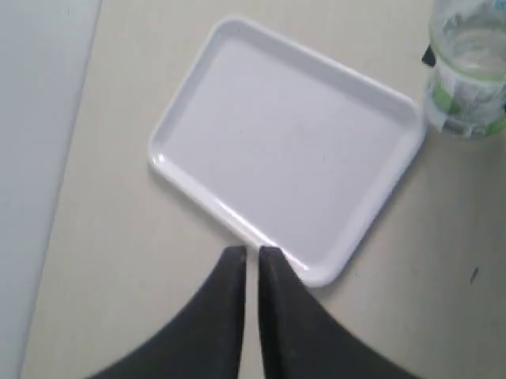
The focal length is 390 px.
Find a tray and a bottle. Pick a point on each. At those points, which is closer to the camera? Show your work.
Tray: at (284, 142), depth ≈ 40.4 cm
Bottle: at (469, 74), depth ≈ 23.5 cm
Comparison: 23.5 < 40.4
Closer: bottle
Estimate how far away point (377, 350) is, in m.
0.34
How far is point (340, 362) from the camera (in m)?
0.06
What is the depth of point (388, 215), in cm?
35.6
